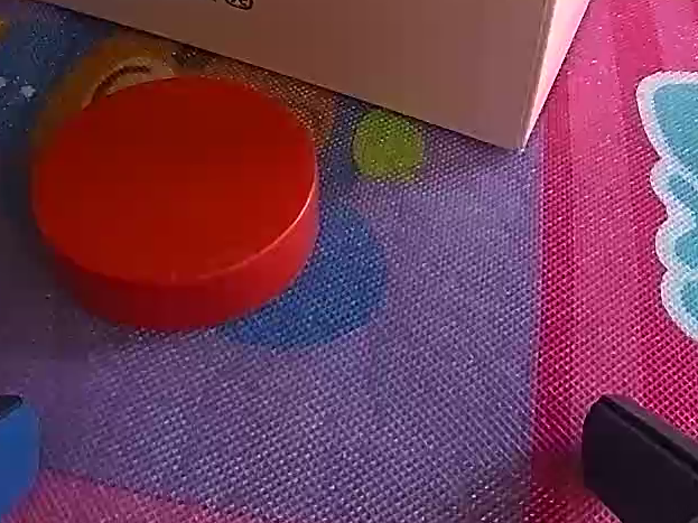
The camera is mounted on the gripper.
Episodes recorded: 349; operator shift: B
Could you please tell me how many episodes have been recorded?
349 episodes
Compared to 4cm, is the red lid near (175, 199) wider? Reply YES or NO.
YES
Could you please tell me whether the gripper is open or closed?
It is open
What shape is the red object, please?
Round and flat
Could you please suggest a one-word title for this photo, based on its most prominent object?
Disc
